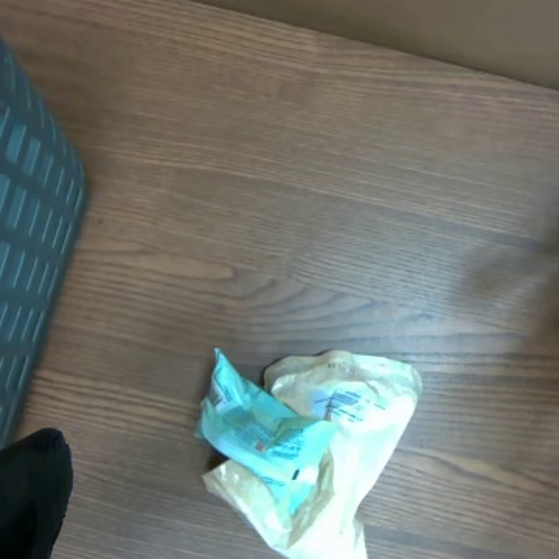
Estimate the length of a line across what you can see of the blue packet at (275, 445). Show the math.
Actual size ≈ 10.3 cm
Edges: (204, 399), (317, 472)
Size in pixels = √((317 - 204)² + (472 - 399)²) = 135 px
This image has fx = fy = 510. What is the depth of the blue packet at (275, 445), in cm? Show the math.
Depth = focal length · actual size / size in pixels = 510 · 10.3 / 135 = 38.9 cm
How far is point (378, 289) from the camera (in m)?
0.47
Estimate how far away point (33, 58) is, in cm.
47.8
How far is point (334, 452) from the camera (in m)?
0.39
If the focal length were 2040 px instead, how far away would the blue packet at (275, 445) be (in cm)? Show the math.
Depth = focal length · actual size / size in pixels = 2040 · 10.3 / 135 = 155.6 cm
